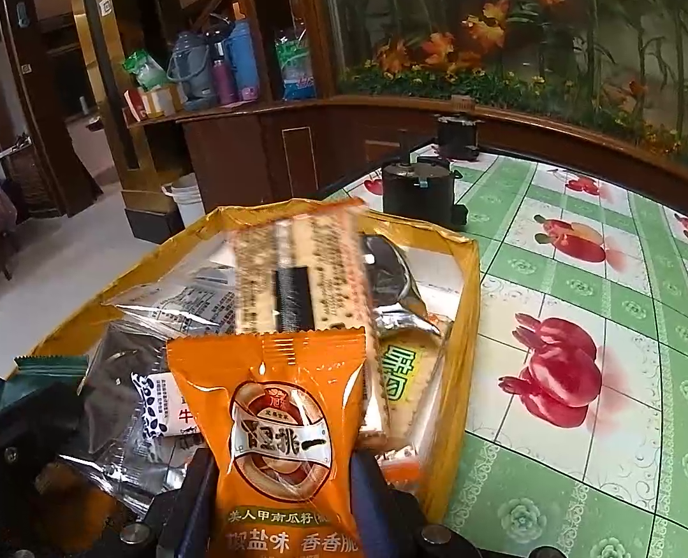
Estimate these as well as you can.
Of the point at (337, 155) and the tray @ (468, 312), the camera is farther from the point at (337, 155).
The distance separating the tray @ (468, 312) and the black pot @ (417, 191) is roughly 140 mm.
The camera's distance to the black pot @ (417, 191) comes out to 289 mm.
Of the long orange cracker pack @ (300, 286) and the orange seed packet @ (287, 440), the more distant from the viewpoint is the long orange cracker pack.
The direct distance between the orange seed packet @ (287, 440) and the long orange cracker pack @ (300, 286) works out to 68 mm.
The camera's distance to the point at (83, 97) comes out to 3504 mm.
